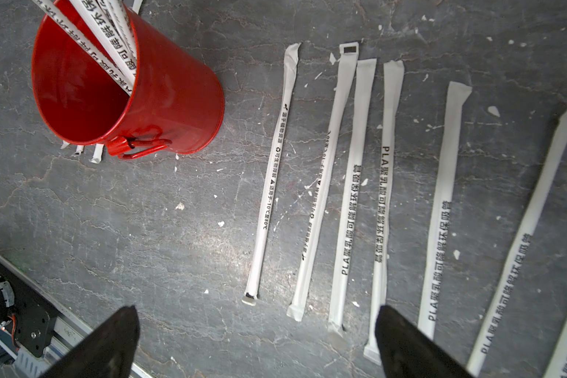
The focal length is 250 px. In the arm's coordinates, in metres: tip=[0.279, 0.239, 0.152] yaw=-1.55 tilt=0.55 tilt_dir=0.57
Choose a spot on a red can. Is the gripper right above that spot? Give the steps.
Red can: at (171, 115)
Going straight down, the gripper lands at: (306, 237)
Offset right in the picture ≈ -0.089 m
Offset up in the picture ≈ 0.092 m
Picture right, in the arm's axes = (cos(yaw), sin(yaw)) = (cos(-1.55), sin(-1.55)) = (0.021, -1.000)
Picture up, in the arm's axes = (-sin(yaw), cos(yaw)) = (1.000, 0.021)
Move = offset right × picture right + offset up × picture up = -0.089 × (0.021, -1.000) + 0.092 × (1.000, 0.021) = (0.090, 0.091) m
Target = tip + move = (0.279, 0.239) + (0.090, 0.091) = (0.369, 0.330) m
Distance to move = √(0.090² + 0.091²) = 0.128 m
Lined up (within 0.02 m)? 0.128 ≥ 0.02, so no
